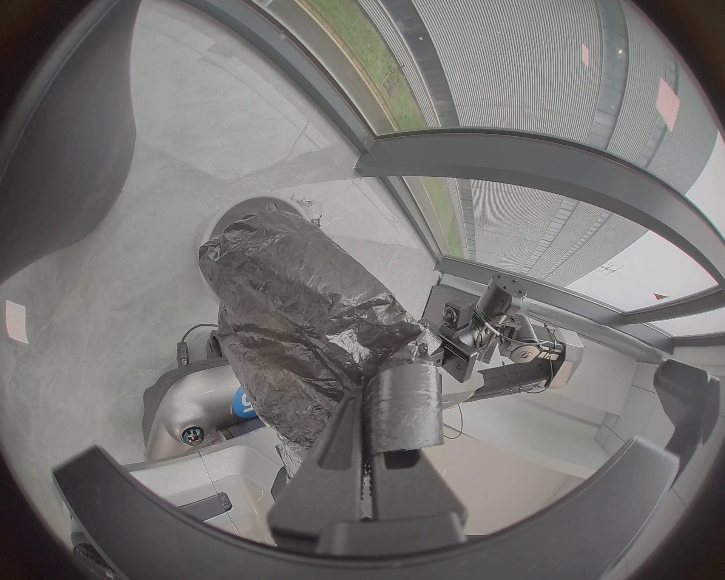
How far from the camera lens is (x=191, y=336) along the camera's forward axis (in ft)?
1.394

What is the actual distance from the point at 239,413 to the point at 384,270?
0.946 meters

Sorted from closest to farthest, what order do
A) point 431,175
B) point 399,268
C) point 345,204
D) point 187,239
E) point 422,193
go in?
point 187,239 < point 431,175 < point 345,204 < point 422,193 < point 399,268

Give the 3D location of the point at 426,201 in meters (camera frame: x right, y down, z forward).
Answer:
(0.370, -0.520, 1.036)

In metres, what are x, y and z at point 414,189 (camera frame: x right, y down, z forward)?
(0.278, -0.542, 0.944)

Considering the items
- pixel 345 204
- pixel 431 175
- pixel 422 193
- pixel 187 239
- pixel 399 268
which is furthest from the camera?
pixel 399 268

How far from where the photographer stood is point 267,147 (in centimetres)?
41.9

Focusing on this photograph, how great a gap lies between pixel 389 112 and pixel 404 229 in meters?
0.675

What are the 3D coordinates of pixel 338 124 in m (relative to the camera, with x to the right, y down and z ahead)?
(-0.080, -0.566, 0.531)

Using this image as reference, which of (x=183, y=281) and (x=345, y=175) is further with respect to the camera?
(x=345, y=175)

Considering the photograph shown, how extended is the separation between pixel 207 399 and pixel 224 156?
0.533m

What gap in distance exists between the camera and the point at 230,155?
14.18 inches

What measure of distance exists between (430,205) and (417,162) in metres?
0.604

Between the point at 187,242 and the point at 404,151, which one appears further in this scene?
the point at 404,151

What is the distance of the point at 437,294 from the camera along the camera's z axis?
1.969 meters

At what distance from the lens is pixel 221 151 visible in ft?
1.116

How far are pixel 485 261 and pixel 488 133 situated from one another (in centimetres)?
133.6

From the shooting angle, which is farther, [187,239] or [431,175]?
[431,175]

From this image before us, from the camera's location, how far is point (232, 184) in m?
0.395

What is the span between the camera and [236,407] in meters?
0.325

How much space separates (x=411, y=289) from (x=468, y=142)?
1159 mm

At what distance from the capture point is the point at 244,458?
0.653 feet

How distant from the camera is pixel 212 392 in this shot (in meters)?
0.292
